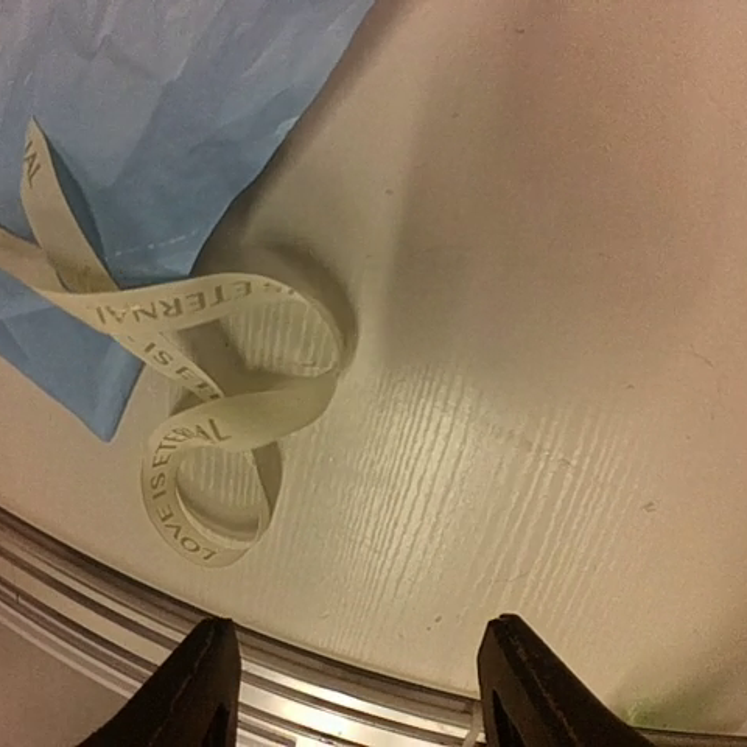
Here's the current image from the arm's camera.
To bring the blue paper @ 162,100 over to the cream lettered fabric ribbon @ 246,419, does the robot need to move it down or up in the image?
down
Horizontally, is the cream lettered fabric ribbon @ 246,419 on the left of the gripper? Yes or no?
Yes
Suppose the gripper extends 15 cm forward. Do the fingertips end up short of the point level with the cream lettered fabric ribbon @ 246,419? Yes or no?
No
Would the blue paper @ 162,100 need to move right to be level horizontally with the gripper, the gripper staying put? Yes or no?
Yes
